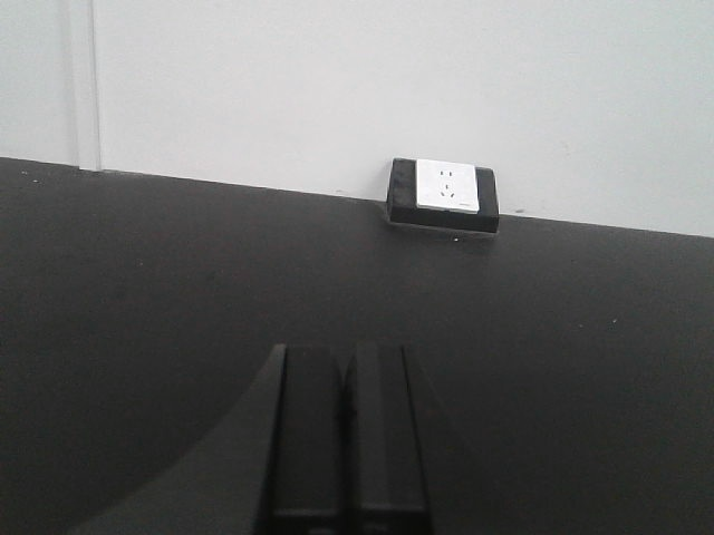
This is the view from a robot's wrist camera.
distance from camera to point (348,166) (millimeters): 803
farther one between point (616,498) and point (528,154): point (528,154)
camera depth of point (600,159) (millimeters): 799
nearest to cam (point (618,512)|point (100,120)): point (618,512)
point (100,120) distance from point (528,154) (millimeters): 604
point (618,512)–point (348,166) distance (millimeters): 571
